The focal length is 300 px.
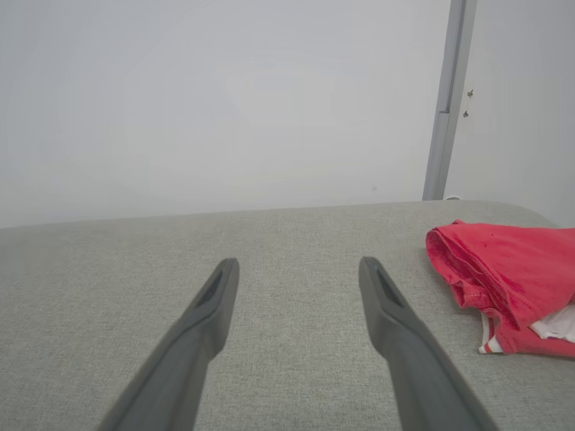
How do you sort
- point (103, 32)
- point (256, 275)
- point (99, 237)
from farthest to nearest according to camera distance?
1. point (103, 32)
2. point (99, 237)
3. point (256, 275)

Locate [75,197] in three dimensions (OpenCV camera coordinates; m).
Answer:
(-0.462, -0.038, 0.642)

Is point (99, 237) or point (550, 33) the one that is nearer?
point (99, 237)

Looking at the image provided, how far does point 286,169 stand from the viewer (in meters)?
0.610

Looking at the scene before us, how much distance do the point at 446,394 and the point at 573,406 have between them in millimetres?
209

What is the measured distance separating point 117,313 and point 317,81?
0.482m

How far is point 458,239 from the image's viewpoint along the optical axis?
263 mm

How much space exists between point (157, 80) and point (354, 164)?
40.7 centimetres

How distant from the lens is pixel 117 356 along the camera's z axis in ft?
0.787

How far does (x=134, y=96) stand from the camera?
21.65 inches

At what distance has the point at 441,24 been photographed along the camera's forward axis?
1.652 ft

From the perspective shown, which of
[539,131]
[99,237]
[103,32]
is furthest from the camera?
[539,131]

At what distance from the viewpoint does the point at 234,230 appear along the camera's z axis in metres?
0.393

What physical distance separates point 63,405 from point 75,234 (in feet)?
0.958

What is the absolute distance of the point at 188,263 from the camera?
336mm

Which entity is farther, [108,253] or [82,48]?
[82,48]

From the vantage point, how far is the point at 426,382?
0.063 meters

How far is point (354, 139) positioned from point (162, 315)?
0.468m

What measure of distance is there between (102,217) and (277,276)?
0.544 m

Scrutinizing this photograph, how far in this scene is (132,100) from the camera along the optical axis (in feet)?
1.817

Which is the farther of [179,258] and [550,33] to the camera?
[550,33]

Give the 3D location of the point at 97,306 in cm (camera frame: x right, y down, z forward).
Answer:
(-18.7, 9.0, 29.0)

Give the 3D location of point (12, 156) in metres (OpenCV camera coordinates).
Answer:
(-0.573, -0.123, 0.603)
